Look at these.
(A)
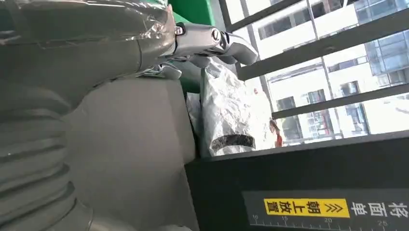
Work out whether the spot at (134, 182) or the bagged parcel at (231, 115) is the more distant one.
The bagged parcel at (231, 115)

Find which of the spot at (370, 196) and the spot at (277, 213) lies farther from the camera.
The spot at (277, 213)

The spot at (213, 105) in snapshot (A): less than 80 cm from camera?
Yes

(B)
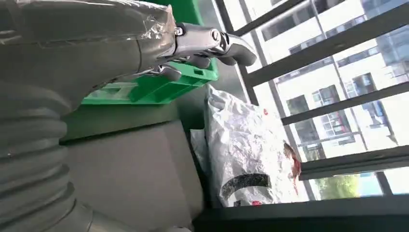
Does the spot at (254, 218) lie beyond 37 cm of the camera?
No

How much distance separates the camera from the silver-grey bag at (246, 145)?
36.9 cm

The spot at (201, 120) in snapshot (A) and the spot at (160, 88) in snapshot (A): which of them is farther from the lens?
The spot at (201, 120) in snapshot (A)

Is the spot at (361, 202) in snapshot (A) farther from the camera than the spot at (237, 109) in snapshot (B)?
No

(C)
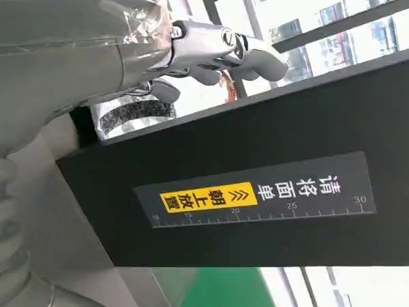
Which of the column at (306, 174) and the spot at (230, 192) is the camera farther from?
The spot at (230, 192)

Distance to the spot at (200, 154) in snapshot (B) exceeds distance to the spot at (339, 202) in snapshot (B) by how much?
15.8 cm

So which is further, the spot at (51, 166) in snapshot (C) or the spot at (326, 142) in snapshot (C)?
The spot at (51, 166) in snapshot (C)

